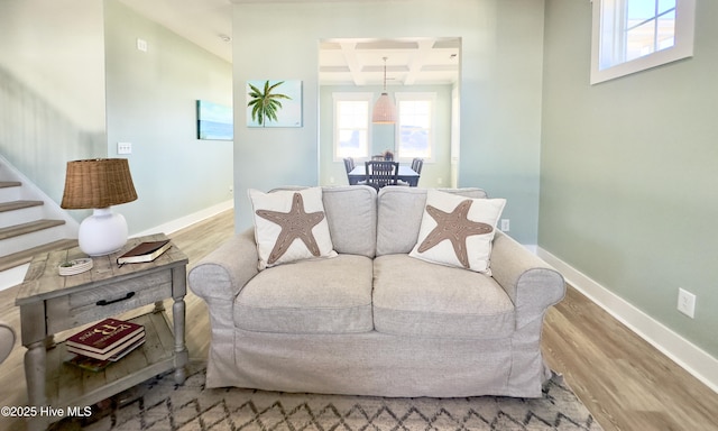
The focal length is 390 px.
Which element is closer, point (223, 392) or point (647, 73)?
point (223, 392)

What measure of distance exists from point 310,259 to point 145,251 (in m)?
0.78

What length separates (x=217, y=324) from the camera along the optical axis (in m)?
1.71

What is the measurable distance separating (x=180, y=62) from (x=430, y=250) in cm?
485

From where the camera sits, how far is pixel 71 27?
390 centimetres

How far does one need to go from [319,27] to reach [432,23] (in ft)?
3.59

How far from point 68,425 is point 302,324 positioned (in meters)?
0.97

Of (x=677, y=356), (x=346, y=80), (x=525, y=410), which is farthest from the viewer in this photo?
(x=346, y=80)

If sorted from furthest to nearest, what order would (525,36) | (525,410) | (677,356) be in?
(525,36) > (677,356) > (525,410)

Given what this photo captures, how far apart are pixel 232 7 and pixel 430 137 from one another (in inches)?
210

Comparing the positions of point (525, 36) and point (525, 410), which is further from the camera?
point (525, 36)

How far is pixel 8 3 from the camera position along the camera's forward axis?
3.91 m

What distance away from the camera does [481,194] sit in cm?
231

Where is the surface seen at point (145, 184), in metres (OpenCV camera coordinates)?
(-2.55, -0.37, 4.63)

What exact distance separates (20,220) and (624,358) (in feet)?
16.1

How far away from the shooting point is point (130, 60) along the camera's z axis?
14.1 feet

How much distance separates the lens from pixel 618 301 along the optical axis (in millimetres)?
2533

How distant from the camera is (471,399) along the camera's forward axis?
1.70 meters

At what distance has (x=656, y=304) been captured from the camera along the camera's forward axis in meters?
2.21

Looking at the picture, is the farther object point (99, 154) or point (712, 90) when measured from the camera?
point (99, 154)

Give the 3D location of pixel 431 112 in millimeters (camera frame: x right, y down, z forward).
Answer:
(1555, -2206, 8352)

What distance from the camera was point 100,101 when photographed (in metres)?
3.96

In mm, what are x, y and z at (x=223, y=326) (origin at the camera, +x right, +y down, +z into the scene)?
(-591, 483, 1700)
